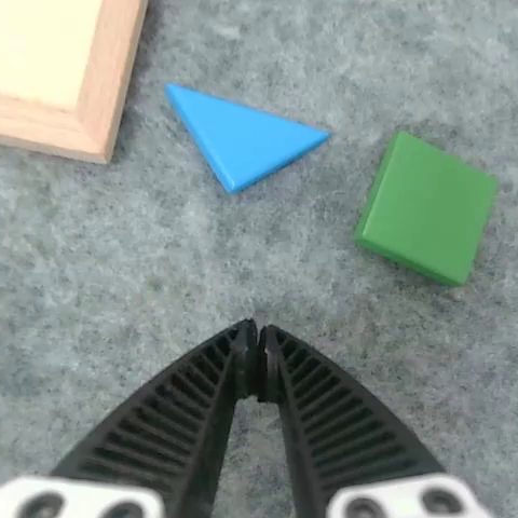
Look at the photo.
Hey, how wide's the green square?
[A] 22.1 cm
[B] 3.6 cm
[C] 12.1 cm
[D] 6.6 cm
Answer: B
If I drew a straight line from the light blue triangle seen at (243, 141) to the green square seen at (427, 208), how long would it be?
[A] 8.8 cm
[B] 2.4 cm
[C] 5.7 cm
[D] 3.7 cm
Answer: C
